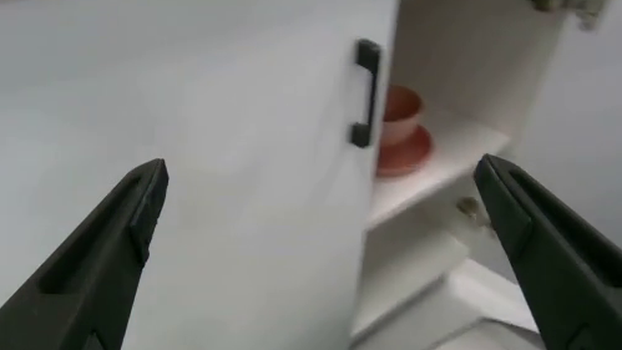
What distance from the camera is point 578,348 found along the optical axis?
8.1cm

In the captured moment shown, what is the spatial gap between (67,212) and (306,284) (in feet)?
0.963

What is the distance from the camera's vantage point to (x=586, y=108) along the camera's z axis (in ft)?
1.980

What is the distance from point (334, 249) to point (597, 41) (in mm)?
454

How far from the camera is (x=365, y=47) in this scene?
13.32 inches

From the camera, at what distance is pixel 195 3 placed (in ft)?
0.785

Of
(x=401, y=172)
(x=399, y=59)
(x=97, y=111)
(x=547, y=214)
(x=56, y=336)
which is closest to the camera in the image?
(x=56, y=336)

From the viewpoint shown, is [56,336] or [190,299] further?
[190,299]

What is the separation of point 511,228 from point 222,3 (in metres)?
0.215

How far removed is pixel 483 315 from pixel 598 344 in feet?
2.959

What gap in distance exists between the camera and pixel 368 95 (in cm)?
38.4

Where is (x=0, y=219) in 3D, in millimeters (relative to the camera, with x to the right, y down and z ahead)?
(-181, 26, 226)

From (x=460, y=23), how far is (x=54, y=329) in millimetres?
743

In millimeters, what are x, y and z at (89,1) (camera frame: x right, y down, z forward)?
(-113, -88, 204)

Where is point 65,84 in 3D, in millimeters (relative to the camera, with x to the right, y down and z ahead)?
(-133, -49, 215)

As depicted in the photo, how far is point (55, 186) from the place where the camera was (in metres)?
0.237

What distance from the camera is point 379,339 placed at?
814 millimetres

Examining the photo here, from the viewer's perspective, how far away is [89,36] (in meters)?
0.211

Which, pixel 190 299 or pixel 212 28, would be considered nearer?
pixel 212 28

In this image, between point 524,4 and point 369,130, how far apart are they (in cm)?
39.8

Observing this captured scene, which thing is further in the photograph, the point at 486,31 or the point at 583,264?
the point at 486,31

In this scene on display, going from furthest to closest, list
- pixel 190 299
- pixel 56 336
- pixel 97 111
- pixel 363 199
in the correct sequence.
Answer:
pixel 363 199 > pixel 190 299 > pixel 97 111 > pixel 56 336

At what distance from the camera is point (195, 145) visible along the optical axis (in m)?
0.286
